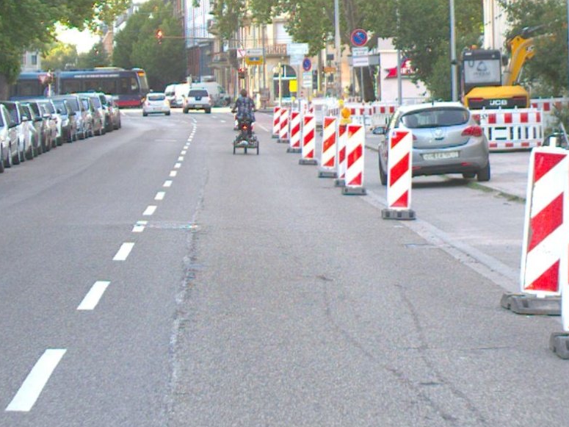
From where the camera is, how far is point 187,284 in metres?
21.4

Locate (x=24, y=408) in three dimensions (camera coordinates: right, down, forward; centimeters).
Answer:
(-130, 97, 1260)

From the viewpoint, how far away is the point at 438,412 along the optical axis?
12.5m

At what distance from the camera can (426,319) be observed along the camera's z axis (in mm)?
18096

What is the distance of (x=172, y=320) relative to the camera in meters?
17.6

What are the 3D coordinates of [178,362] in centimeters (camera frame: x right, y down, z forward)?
(-63, 87, 1487)

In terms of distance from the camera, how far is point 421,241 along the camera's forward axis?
92.1ft

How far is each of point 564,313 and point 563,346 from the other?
7.48 feet

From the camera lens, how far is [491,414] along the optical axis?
1255cm

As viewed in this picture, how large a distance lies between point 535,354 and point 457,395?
2241mm

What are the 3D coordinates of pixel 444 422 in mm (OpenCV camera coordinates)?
(772, 999, 12209)

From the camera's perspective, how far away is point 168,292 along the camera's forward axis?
67.3ft

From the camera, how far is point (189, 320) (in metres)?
17.6

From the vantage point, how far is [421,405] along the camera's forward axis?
12.9 metres
